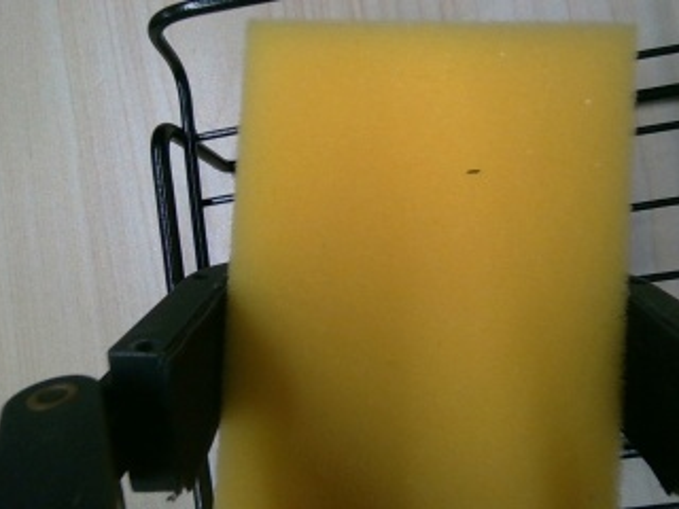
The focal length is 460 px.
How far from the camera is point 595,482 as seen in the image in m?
0.07

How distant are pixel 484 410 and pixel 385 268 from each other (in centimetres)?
2.5

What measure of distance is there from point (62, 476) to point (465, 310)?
0.05 metres

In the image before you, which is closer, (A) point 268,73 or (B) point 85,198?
(A) point 268,73

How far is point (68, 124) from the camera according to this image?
164mm

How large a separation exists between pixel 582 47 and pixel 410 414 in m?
0.06

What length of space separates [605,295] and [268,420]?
0.06 m

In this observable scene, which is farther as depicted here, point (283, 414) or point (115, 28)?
point (115, 28)

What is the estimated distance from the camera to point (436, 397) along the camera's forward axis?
67mm

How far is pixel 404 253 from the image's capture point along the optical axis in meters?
0.07

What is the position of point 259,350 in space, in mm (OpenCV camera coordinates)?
(-12, 15, 72)

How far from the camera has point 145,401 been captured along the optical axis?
0.06m

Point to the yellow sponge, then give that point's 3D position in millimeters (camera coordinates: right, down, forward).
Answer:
[425, 264], at (12, 1, 66)

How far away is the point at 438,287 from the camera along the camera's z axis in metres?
0.07

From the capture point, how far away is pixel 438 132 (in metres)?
0.08

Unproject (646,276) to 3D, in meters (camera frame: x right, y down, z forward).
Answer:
(0.094, 0.007, 0.135)

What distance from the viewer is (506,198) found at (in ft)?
0.24
